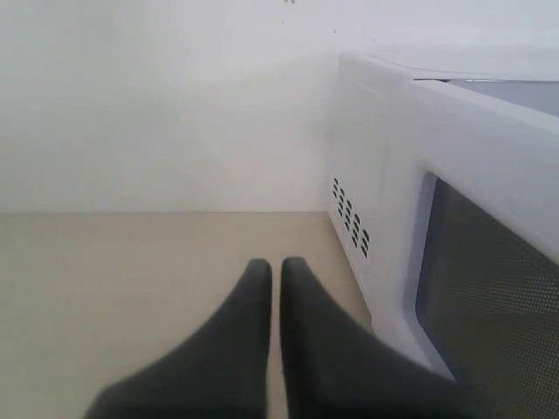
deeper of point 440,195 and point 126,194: Point 126,194.
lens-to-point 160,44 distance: 55.6 centimeters.
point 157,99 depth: 58.7 centimeters.
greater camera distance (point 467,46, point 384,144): Point 467,46.
